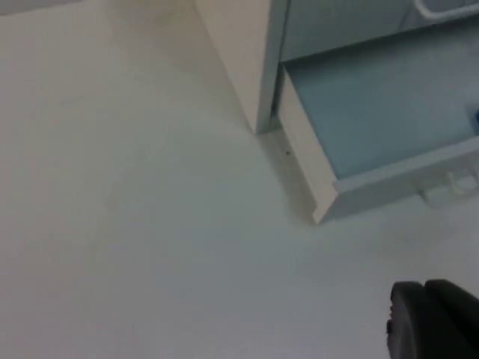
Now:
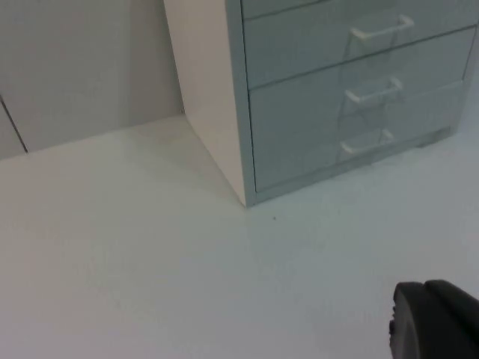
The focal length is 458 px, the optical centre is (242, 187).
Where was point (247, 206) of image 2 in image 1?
[256, 133]
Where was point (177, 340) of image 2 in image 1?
[167, 299]
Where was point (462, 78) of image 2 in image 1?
out of view
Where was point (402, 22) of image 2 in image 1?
out of view
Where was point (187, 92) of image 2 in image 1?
out of view
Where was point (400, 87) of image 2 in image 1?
out of view
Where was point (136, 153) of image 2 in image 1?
[119, 37]
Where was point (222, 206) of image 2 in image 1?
[226, 126]
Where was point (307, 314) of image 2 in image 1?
[319, 280]
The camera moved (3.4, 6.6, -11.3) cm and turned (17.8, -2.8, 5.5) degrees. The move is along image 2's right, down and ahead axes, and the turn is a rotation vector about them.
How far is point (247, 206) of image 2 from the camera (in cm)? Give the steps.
Same point in image 1: (256, 133)
Lens distortion: small
With the camera's turn undone = (256, 133) rotated by (-17.8, 2.8, -5.5) degrees = (281, 274)
Parallax in y = 274 - 206 = 68 px
Pixels from centre = 274 - 187 = 87 px
Depth = (focal length · move down - pixels from centre · move ahead) / parallax = (458 · 6.6 - 87 · (-11.3)) / 68 = (3022.8 - (-983.1)) / 68 = 4005.9 / 68 = 58.9 cm
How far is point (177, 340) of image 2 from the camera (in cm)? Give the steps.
Same point in image 1: (167, 299)
Lens distortion: small
With the camera's turn undone = (167, 299) rotated by (-17.8, 2.8, -5.5) degrees = (201, 473)
Parallax in y = 473 - 340 = 133 px
Pixels from centre = 473 - 187 = 286 px
Depth = (focal length · move down - pixels from centre · move ahead) / parallax = (458 · 6.6 - 286 · (-11.3)) / 133 = (3022.8 - (-3231.8)) / 133 = 6254.6 / 133 = 47.0 cm
